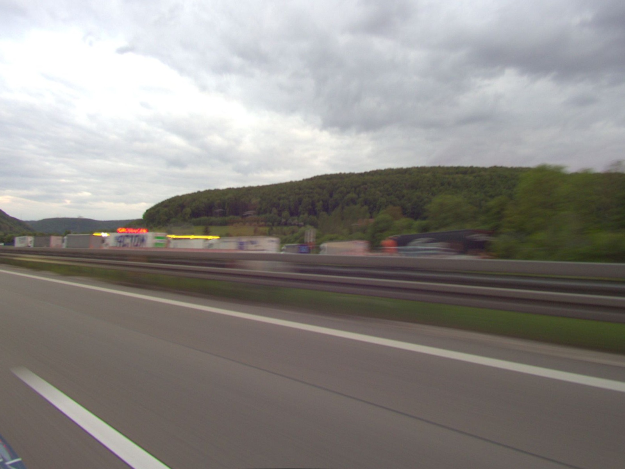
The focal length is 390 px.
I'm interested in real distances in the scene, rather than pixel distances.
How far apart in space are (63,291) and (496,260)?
11478mm

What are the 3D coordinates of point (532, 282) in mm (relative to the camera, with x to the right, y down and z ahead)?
(4621, 985, 8522)

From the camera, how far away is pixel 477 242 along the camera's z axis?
1542 inches

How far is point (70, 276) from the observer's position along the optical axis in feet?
52.5

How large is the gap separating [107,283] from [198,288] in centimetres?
446

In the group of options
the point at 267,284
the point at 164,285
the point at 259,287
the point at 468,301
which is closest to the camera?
the point at 468,301

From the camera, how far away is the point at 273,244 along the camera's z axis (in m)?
65.9

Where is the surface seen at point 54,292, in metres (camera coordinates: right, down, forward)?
(-7.66, 1.65, 11.13)

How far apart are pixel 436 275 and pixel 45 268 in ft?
64.8

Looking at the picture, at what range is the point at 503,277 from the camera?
29.3 ft

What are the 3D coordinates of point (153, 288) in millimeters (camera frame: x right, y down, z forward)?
(-5093, 1670, 12185)

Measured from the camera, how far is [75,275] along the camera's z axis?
16.4 meters

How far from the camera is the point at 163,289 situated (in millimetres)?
12130

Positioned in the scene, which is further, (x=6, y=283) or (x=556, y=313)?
(x=6, y=283)

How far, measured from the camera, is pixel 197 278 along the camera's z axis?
10.4 metres

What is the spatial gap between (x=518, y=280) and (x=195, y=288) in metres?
8.44

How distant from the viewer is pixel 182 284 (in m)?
12.4

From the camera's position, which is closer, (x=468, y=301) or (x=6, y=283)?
(x=468, y=301)

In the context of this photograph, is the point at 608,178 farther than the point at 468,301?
Yes

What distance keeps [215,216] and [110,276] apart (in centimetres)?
3777

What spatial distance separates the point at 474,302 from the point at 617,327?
213 centimetres

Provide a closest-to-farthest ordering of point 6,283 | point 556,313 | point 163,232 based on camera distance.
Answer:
point 556,313
point 6,283
point 163,232

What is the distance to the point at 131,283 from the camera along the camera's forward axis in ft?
45.0
